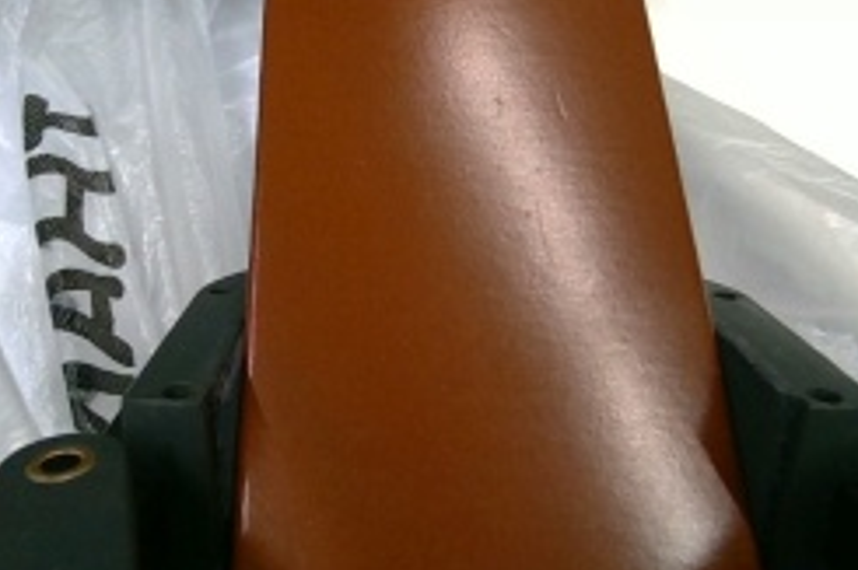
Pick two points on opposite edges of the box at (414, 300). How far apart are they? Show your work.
Physical size ~ 5.1 cm
Endpoints: (253, 300), (705, 300)
Size in the image = 705 - 253 = 452 px
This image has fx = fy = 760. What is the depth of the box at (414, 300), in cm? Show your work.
Distance = focal length * physical size / size in the image = 760 * 5.1 / 452 = 8.6 cm
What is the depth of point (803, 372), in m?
0.077
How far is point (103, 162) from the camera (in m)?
0.207
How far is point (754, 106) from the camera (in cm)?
22.7
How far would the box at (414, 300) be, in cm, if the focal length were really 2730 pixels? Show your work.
Distance = focal length * physical size / size in the image = 2730 * 5.1 / 452 = 30.8 cm
